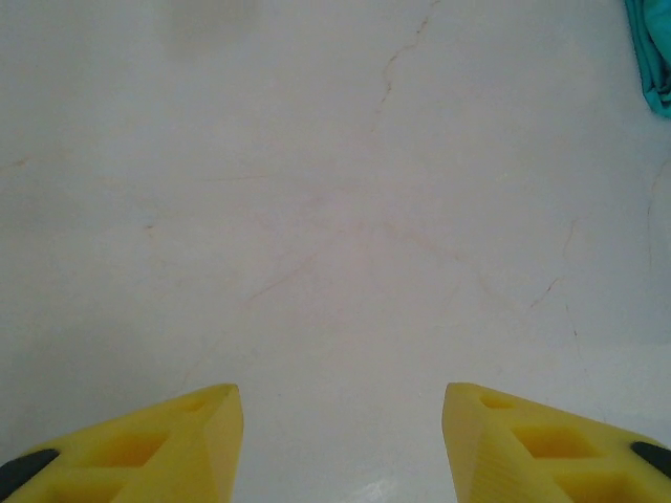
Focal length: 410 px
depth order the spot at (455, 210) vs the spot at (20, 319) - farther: the spot at (455, 210)
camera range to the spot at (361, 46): 21.4 centimetres
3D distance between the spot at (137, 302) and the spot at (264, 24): 13.4 centimetres
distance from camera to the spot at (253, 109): 17.4 centimetres
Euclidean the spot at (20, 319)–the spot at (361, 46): 19.0 centimetres
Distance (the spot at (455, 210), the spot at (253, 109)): 11.7 centimetres
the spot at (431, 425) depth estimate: 18.6 centimetres
